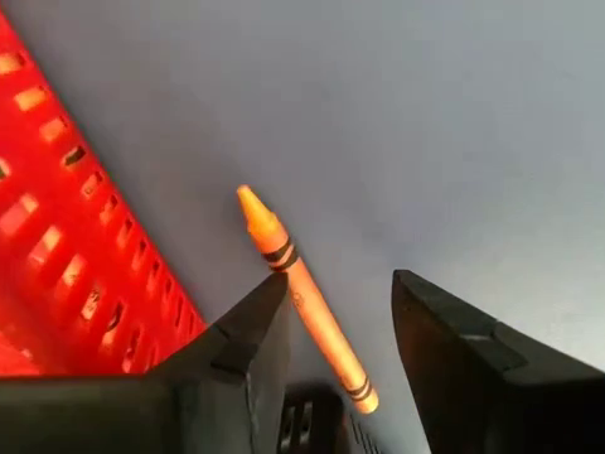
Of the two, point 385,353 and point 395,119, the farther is point 385,353.
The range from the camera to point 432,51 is 8.2 cm.
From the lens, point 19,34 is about 8.5 cm away.
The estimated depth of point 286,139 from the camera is 9.4 cm.
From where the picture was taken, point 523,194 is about 9.7 cm away.
